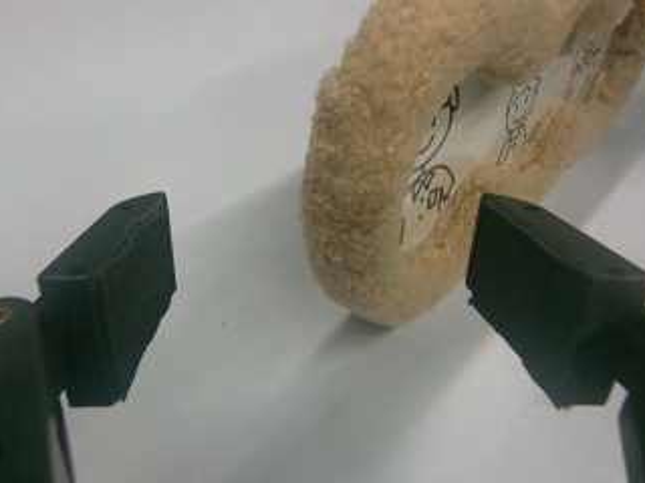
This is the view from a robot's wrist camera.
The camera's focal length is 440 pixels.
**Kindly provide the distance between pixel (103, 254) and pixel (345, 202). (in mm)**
67 mm

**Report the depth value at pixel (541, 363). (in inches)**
3.5 in

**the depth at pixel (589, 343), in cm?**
7.9 cm

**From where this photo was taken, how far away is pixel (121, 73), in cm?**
28.5 cm

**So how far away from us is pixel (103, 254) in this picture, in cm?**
7.6 cm

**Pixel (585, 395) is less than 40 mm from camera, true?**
no

